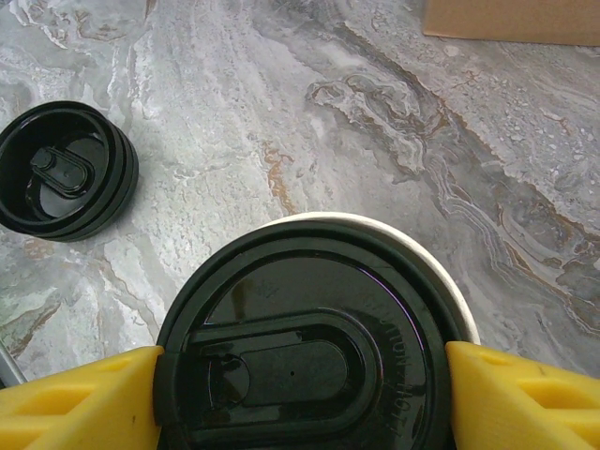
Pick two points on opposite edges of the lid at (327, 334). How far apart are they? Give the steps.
Actual size ≈ 7.8 cm
Opposite edges: (160, 334), (458, 335)
Size in pixels = √((458 − 160)² + (335 − 334)²) = 298 px
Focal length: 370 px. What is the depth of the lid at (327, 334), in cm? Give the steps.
Depth = focal length × actual size / size in pixels = 370 × 7.8 / 298 = 9.7 cm
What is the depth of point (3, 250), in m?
0.26
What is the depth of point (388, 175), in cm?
24.3
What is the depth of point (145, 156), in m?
0.27
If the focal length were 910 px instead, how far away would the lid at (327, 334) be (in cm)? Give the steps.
Depth = focal length × actual size / size in pixels = 910 × 7.8 / 298 = 23.8 cm
